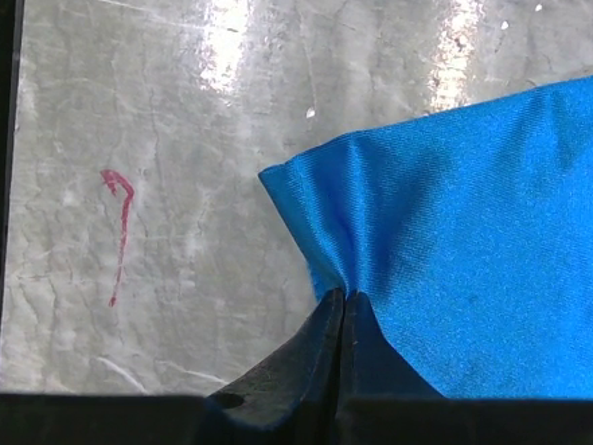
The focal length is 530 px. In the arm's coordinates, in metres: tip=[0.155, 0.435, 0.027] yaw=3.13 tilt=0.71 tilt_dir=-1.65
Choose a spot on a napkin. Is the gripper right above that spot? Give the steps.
Napkin: at (542, 215)
Going straight down, the gripper lands at: (344, 294)
Gap right in the picture ~ 0.059 m
Gap up in the picture ~ 0.024 m
Picture right, in the arm's axes = (cos(yaw), sin(yaw)) = (cos(3.13), sin(3.13)) = (-1.000, 0.012)
Picture up, in the arm's axes = (-sin(yaw), cos(yaw)) = (-0.012, -1.000)
Move = gap right * picture right + gap up * picture up = 0.059 * (-1.000, 0.012) + 0.024 * (-0.012, -1.000) = (-0.059, -0.023) m
Goal = tip + move = (0.155, 0.435) + (-0.059, -0.023) = (0.096, 0.412) m
Distance to move = sqrt((-0.059)**2 + (-0.023)**2) = 0.063 m
Lined up (within 0.02 m)? 0.063 >= 0.02, so no
